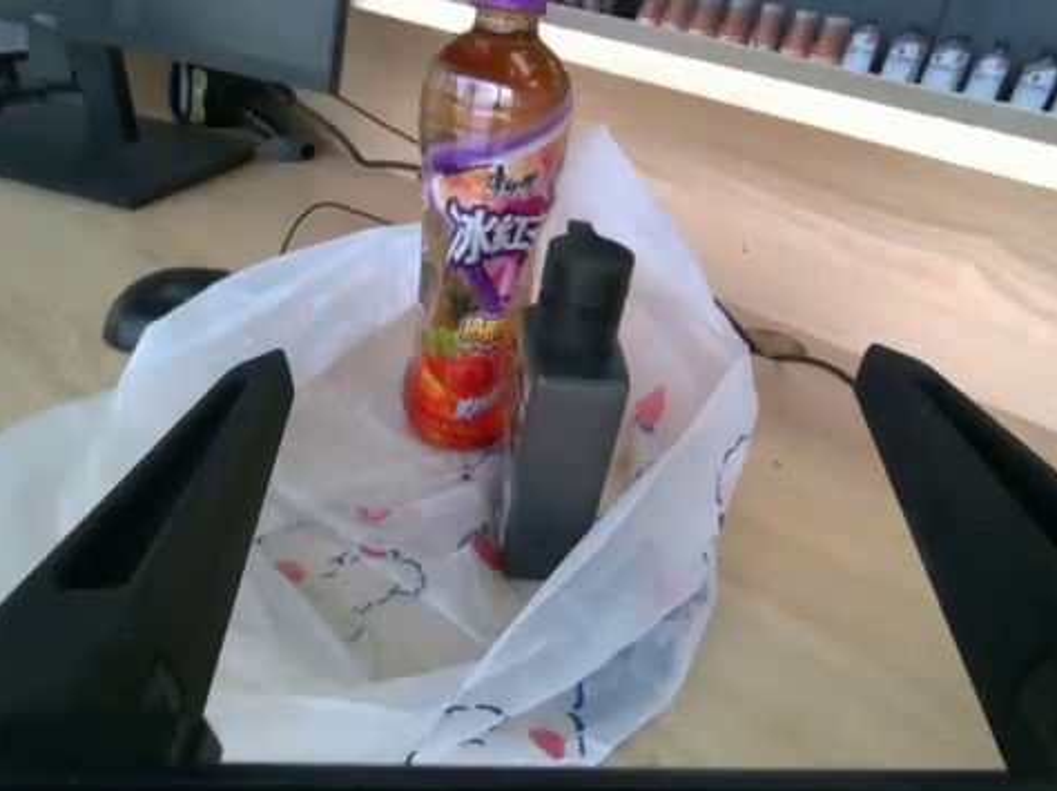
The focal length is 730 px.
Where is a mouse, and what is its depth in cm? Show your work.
Location: (163, 288)
Edge pixels: (105, 337), (192, 268)
Size in pixels = sqrt((192 - 105)^2 + (337 - 268)^2) = 111 px
Actual size ≈ 6.0 cm
Distance = focal length * actual size / size in pixels = 730 * 6.0 / 111 = 39.5 cm
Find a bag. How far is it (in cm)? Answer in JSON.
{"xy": [520, 698], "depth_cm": 22.3}
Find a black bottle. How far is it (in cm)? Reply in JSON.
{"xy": [565, 420], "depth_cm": 25.9}
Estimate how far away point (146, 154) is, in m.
0.64
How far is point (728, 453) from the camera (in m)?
0.30
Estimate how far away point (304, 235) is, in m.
0.58
